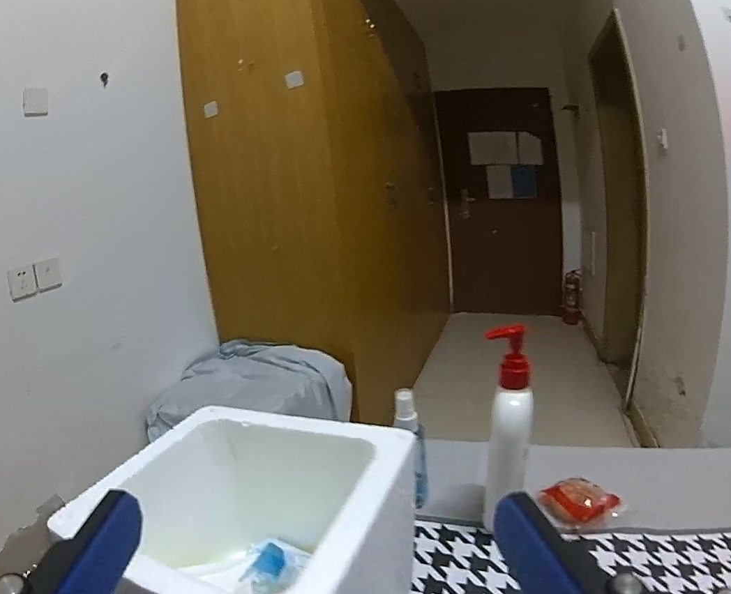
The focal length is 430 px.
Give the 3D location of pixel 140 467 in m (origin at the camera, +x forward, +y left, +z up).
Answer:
(0.238, 0.148, -0.109)

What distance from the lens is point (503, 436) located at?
13.30 inches

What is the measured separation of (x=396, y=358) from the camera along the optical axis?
2086 mm

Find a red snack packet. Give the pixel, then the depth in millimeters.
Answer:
(580, 500), 354 millimeters

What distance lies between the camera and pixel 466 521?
37.9cm

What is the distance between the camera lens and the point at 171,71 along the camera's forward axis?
1.40 m

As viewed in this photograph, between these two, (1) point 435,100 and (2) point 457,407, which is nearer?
(2) point 457,407

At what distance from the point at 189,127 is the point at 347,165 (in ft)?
2.12

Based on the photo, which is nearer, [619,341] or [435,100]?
[619,341]

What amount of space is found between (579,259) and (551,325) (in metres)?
0.66

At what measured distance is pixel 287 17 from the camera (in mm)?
1284

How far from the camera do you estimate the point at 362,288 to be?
1.65m

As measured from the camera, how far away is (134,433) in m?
1.22

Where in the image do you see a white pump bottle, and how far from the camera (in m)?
(508, 447), 0.337 m

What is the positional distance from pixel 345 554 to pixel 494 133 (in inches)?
150.96

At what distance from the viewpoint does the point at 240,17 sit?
1.33 meters

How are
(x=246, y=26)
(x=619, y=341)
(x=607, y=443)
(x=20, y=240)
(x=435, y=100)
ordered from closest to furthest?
(x=20, y=240)
(x=246, y=26)
(x=607, y=443)
(x=619, y=341)
(x=435, y=100)

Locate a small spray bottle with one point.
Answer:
[420,468]

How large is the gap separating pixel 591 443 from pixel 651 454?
4.846 feet

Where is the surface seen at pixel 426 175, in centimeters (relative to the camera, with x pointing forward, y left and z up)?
(301.0, -45.0, 89.0)
